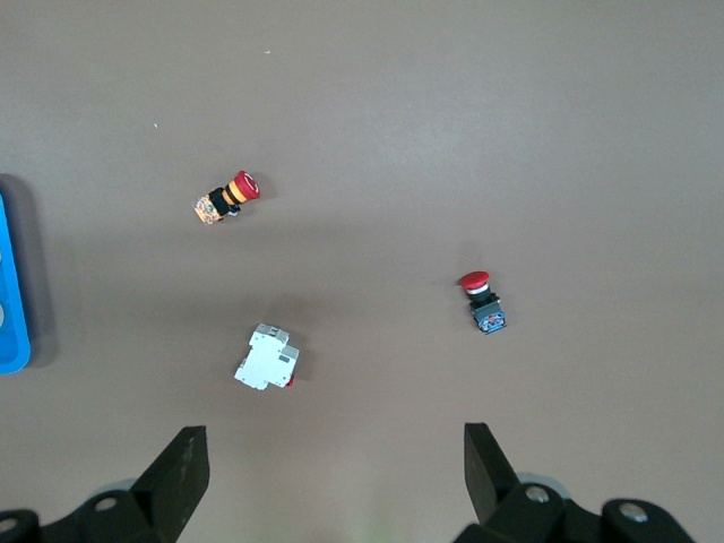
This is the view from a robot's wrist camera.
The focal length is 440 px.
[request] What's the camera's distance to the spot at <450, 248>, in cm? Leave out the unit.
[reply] 58.1
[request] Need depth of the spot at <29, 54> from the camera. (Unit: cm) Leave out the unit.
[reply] 52.8
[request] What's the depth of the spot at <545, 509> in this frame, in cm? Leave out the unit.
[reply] 9.9
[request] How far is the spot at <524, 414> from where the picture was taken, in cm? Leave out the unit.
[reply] 63.3
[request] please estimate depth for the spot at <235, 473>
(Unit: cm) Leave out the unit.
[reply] 65.2
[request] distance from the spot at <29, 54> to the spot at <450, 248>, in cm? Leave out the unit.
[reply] 57.2
